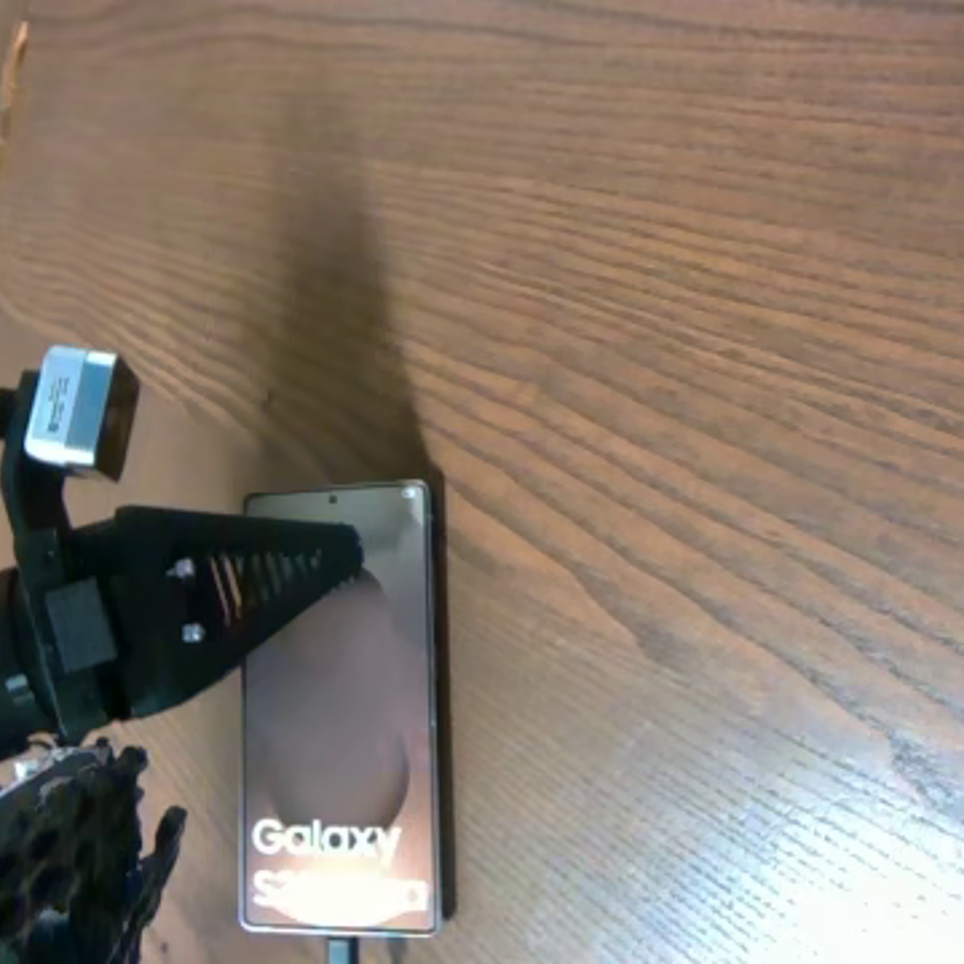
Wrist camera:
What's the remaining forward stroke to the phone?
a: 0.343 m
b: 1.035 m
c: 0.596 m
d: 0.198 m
d: 0.198 m
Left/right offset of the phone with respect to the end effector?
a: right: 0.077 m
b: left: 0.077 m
b: left: 0.077 m
